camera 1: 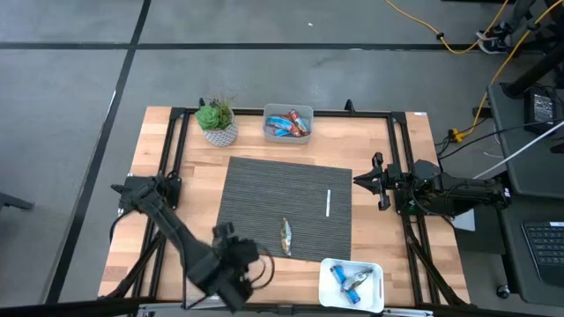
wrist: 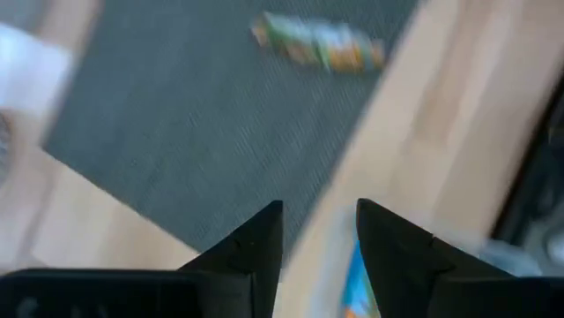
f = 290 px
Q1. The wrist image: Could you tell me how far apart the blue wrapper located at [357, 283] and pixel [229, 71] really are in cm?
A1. roughly 25.5 centimetres

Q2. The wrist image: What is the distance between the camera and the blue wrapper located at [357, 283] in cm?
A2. roughly 27.6 centimetres

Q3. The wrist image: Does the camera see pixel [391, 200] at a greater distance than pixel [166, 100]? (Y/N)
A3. N

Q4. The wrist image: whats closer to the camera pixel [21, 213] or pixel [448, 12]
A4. pixel [448, 12]

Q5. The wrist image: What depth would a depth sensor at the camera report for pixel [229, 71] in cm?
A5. roughly 31.2 centimetres

